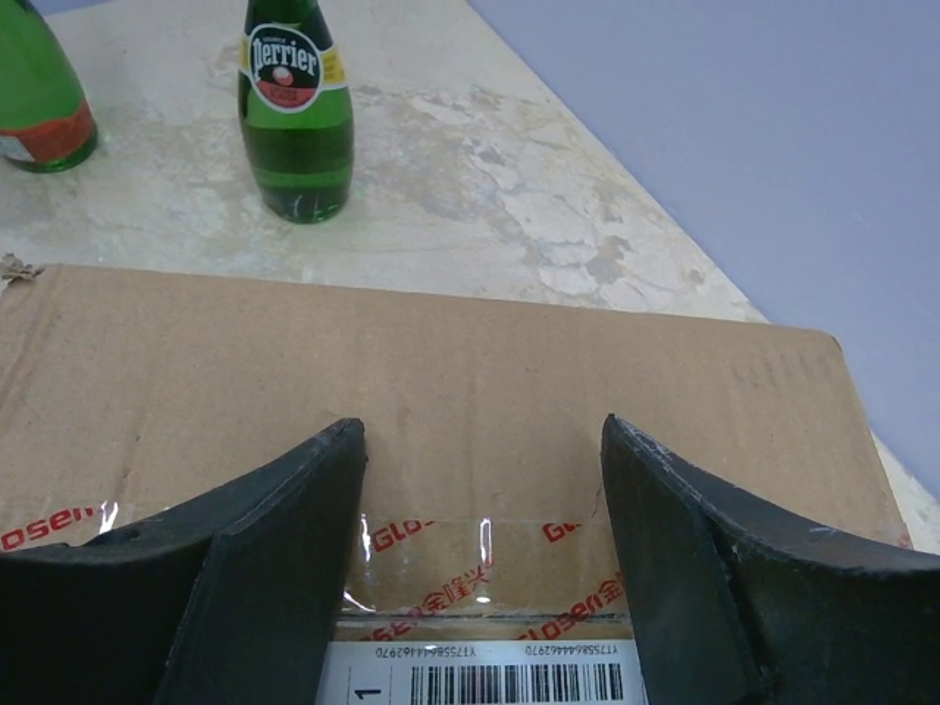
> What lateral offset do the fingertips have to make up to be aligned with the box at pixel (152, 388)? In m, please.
Estimate: 0.083 metres to the left.
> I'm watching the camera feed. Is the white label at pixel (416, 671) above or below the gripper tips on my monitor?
The white label at pixel (416, 671) appears below the gripper tips in the image.
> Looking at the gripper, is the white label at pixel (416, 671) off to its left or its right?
The answer is left.
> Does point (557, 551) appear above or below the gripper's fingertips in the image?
Point (557, 551) appears below the gripper's fingertips in the image.
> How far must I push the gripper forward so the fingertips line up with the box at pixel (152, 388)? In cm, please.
Something like 0.7 centimetres.
